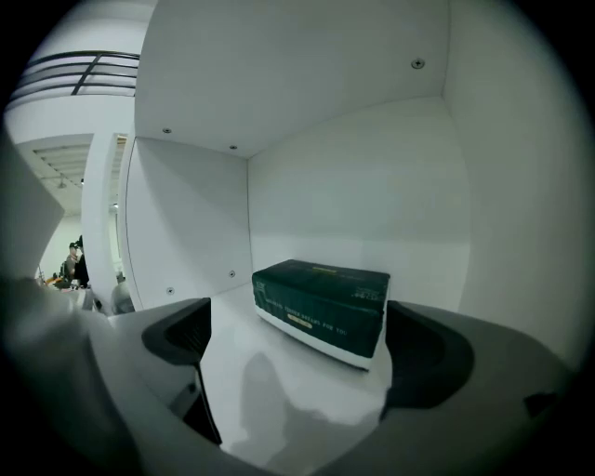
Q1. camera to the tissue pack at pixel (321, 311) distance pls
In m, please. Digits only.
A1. 0.114

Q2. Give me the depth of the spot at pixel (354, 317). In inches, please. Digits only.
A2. 3.8

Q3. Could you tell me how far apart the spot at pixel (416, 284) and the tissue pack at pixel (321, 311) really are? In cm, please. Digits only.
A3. 11.6

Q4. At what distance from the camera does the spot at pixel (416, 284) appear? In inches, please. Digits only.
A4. 5.1

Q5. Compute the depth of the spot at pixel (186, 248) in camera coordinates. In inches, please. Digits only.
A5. 8.2

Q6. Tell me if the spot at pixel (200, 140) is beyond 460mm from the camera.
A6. nope

